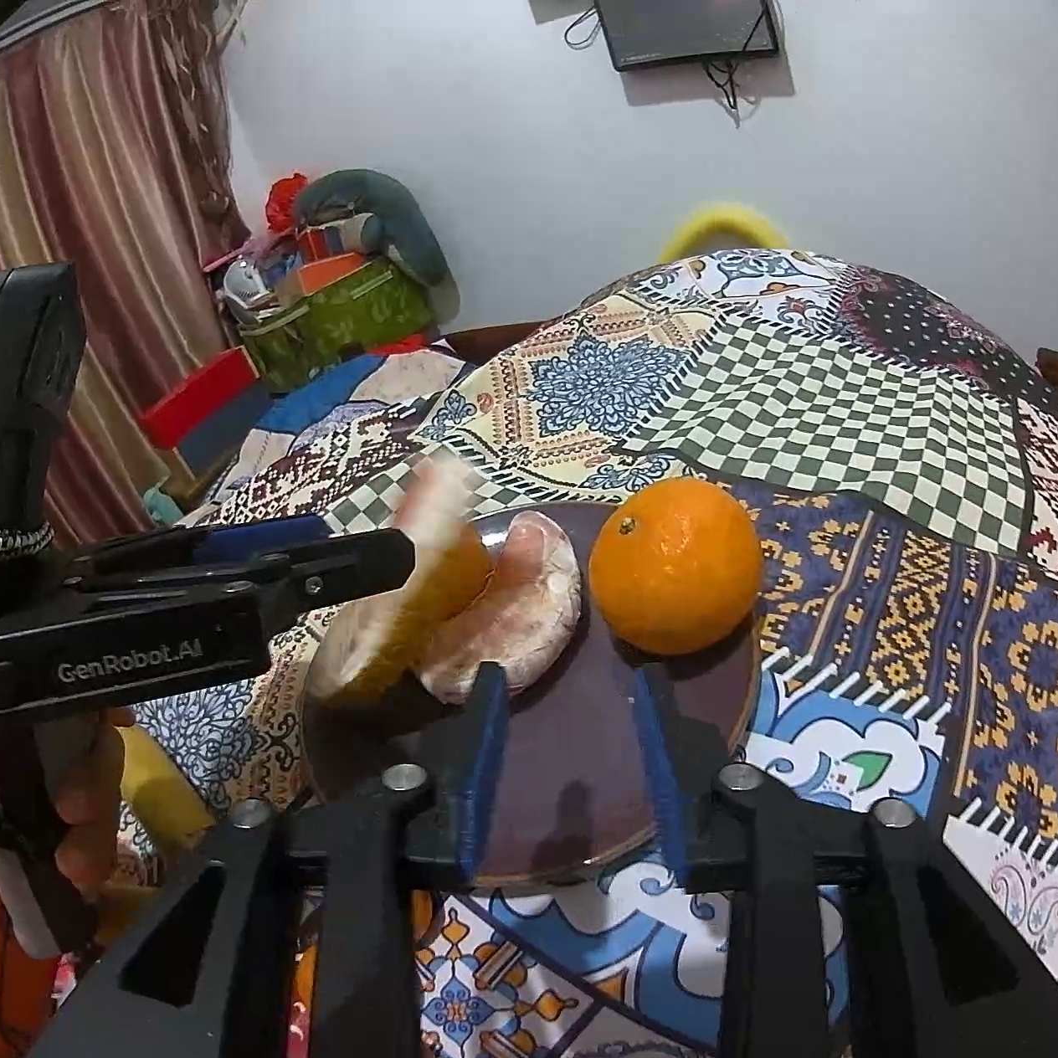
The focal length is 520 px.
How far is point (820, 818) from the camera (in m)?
0.065
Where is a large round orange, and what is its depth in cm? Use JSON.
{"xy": [675, 561], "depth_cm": 17.0}
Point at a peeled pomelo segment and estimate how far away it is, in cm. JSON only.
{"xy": [522, 621], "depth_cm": 20.3}
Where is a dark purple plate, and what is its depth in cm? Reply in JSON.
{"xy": [573, 806], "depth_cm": 16.0}
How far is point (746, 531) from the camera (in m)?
0.175
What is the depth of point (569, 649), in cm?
21.6
